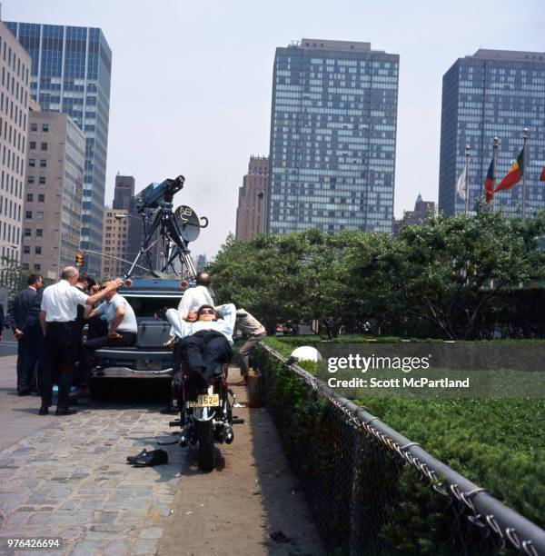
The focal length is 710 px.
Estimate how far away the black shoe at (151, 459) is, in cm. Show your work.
Edges: (129, 460), (168, 457)
Physical size across the line of sight ≈ 39.2 cm
Size in pixels = sqrt((168 - 129)^2 + (460 - 457)^2) = 39 px
Depth = focal length * physical size / size in pixels = 710 * 39.2 / 39 = 713.6 cm
